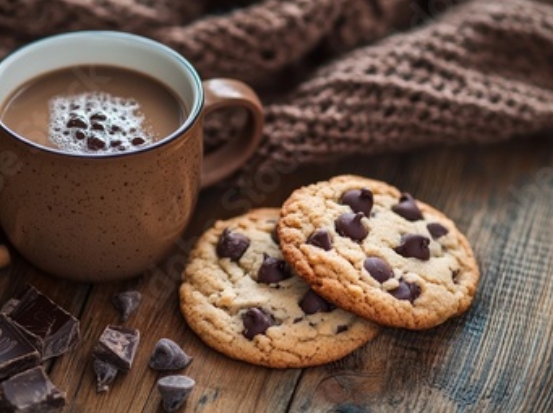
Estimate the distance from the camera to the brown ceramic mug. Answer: 57.2 cm
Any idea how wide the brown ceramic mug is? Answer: 9.6 cm
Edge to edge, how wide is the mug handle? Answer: 2.6 cm
